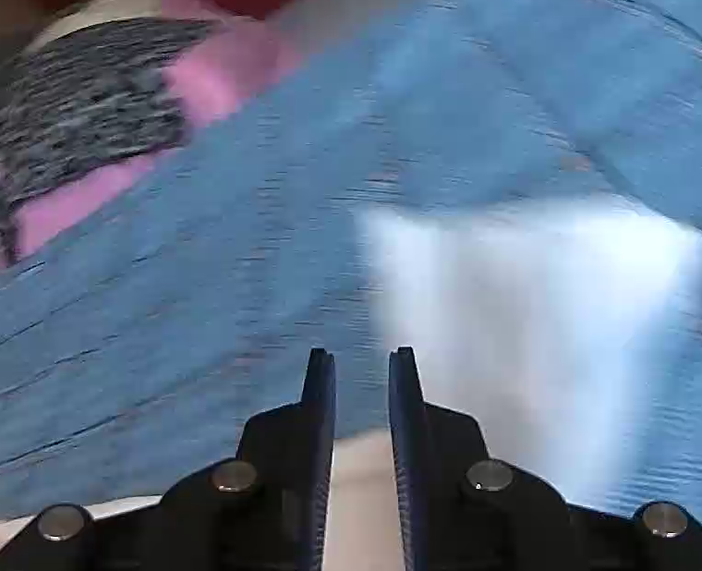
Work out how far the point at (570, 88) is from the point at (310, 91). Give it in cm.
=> Approx. 36 cm
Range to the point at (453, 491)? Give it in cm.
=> Approx. 8 cm
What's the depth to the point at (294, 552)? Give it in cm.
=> Approx. 7 cm
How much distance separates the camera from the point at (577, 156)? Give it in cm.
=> Approx. 33 cm
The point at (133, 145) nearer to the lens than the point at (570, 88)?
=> No
